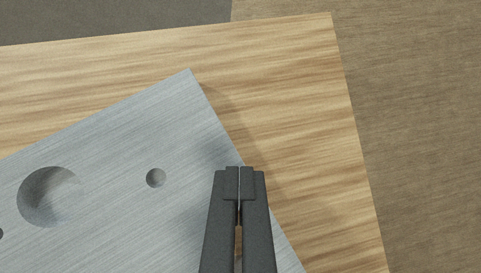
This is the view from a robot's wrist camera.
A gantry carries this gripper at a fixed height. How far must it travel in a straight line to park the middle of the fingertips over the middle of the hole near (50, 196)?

approx. 105 mm

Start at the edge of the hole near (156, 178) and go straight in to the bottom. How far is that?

approx. 7 mm

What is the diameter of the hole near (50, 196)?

approx. 34 mm

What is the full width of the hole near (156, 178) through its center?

approx. 12 mm

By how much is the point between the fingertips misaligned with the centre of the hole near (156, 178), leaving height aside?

approx. 49 mm

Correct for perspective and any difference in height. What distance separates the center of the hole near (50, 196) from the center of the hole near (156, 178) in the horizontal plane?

approx. 57 mm

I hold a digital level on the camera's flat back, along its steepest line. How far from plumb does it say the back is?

approx. 82°

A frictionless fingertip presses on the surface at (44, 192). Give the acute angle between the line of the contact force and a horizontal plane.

approx. 90°

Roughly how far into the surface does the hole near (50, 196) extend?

approx. 9 mm

